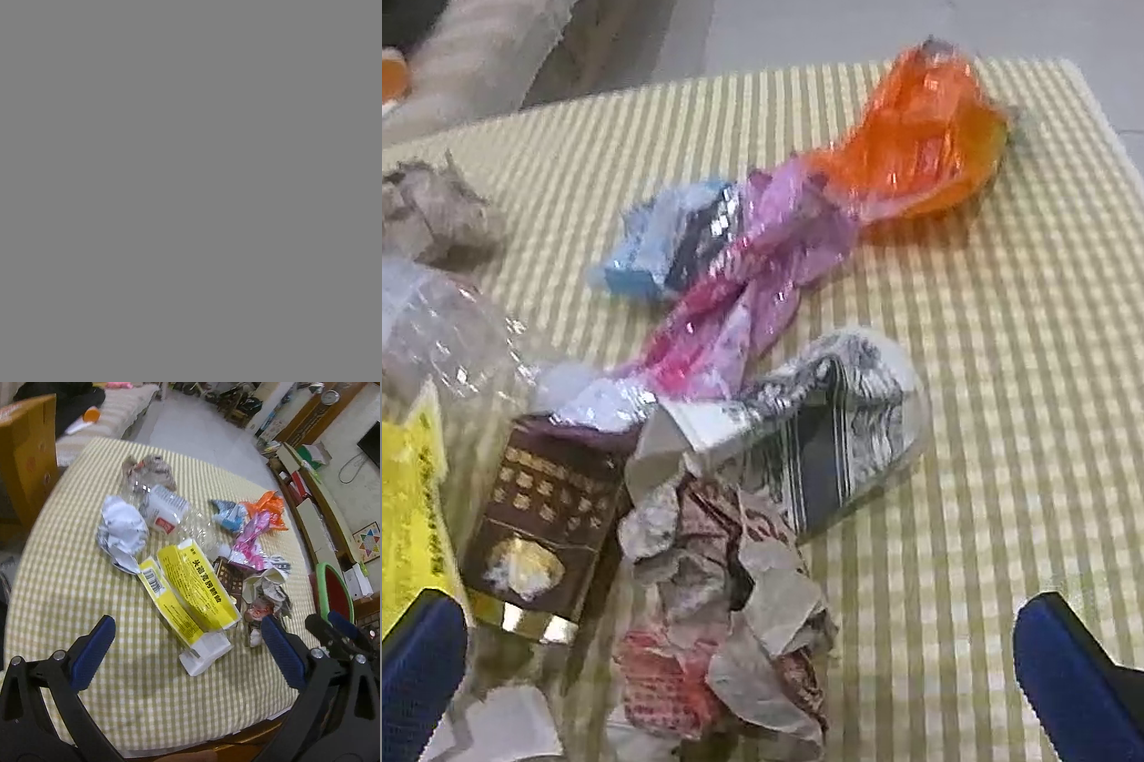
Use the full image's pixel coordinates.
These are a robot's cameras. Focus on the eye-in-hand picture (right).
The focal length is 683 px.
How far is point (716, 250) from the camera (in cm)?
25.7
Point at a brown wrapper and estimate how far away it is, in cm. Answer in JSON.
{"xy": [543, 541], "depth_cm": 21.0}
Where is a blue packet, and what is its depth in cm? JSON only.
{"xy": [660, 253], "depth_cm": 26.8}
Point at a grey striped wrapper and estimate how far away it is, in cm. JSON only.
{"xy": [827, 431], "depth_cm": 21.0}
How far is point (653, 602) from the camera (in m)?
0.197
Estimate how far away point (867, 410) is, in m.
0.205
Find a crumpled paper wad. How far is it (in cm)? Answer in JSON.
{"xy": [726, 630], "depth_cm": 16.7}
